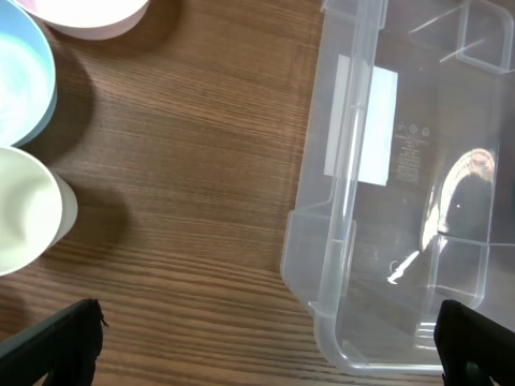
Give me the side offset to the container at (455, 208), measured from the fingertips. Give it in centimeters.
Right by 20.4 cm.

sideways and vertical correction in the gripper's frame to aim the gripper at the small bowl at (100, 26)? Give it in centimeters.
Left by 12.5 cm, up by 7.1 cm.

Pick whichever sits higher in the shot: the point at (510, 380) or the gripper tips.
The gripper tips.

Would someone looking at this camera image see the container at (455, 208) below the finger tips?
No.

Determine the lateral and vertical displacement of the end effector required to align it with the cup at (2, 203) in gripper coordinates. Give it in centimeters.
Left by 20.5 cm, down by 5.0 cm.

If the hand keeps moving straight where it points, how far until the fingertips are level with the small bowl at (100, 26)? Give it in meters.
Roughly 0.210 m.

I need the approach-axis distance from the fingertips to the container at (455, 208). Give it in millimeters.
Roughly 268 mm.

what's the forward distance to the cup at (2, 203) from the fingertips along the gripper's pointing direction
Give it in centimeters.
Roughly 16.2 cm.

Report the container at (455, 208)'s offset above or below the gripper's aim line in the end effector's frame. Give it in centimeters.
Down by 11.1 cm.

